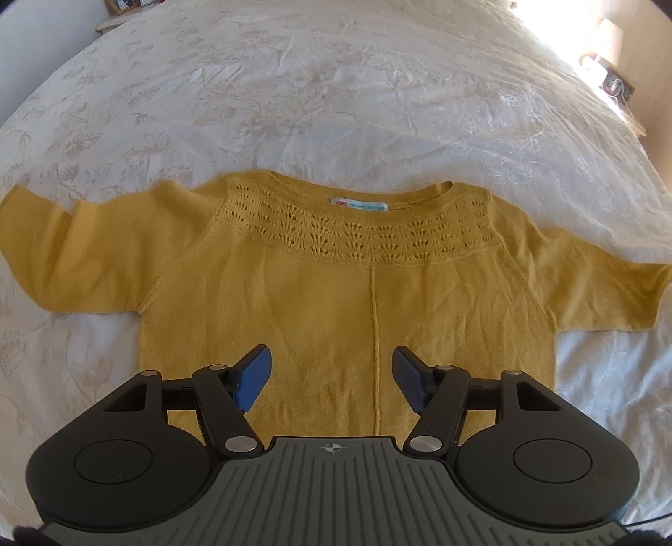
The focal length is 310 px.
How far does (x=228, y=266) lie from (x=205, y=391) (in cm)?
21.4

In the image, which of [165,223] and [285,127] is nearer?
[165,223]

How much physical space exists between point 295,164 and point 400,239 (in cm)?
15.2

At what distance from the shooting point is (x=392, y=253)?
30.3 cm

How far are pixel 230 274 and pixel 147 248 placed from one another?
101 mm

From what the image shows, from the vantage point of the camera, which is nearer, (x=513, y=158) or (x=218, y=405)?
(x=218, y=405)

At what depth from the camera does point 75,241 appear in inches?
10.26

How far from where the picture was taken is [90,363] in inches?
8.98

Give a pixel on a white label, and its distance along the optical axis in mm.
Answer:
[358,205], 329 mm

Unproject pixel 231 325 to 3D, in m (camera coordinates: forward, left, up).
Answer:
(0.260, 0.087, -0.039)

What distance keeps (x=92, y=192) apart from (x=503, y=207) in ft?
1.723

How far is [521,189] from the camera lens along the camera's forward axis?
0.376 metres

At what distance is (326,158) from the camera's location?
0.357 meters

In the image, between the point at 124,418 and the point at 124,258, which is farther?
the point at 124,258

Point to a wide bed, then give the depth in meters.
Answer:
(336, 105), 0.407 meters

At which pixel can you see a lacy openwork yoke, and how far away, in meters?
(357, 235), 0.309 meters

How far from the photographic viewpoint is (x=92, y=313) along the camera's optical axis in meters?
0.250

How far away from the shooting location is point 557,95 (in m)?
0.587

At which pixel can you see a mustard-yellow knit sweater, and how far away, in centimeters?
(336, 294), 28.1 centimeters

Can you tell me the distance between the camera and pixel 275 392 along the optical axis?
0.785 feet

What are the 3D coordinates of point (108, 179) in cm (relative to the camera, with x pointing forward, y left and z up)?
(31.3, 28.9, 13.0)
